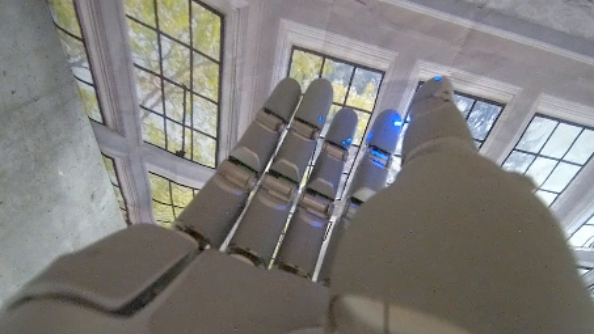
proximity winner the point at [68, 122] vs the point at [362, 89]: point at [362, 89]
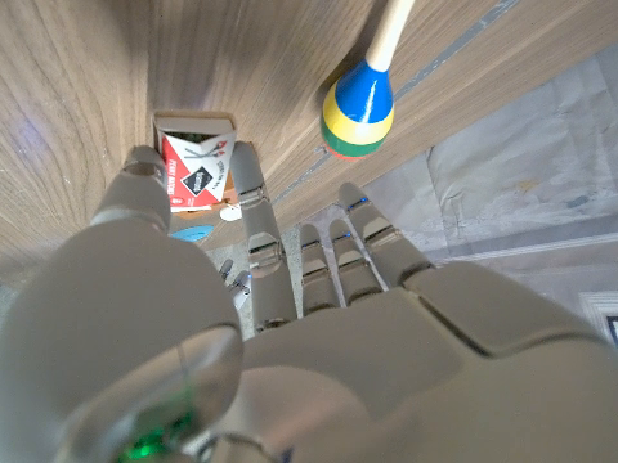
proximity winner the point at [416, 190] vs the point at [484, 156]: point at [484, 156]
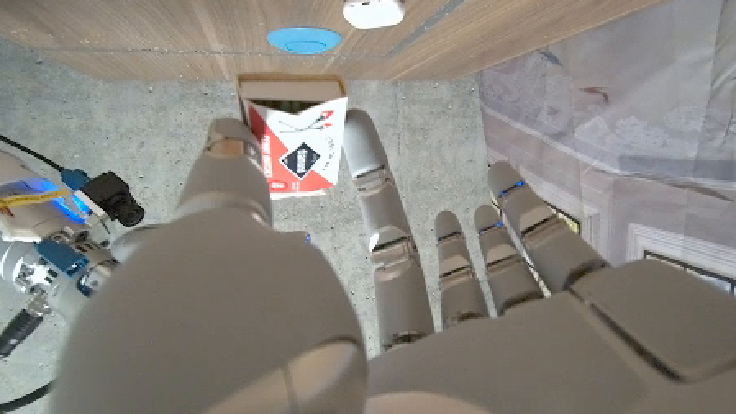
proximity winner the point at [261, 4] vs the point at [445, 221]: point at [445, 221]
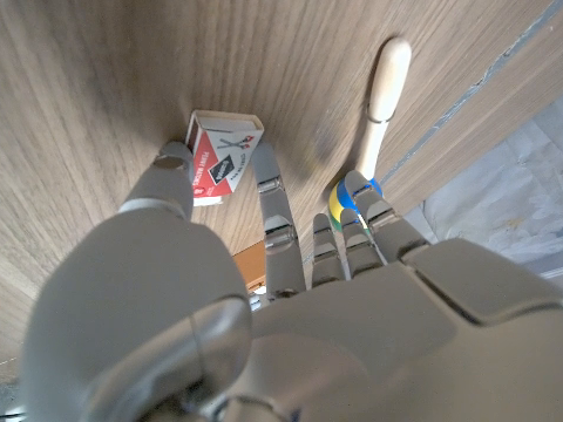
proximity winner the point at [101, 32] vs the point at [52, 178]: point at [101, 32]
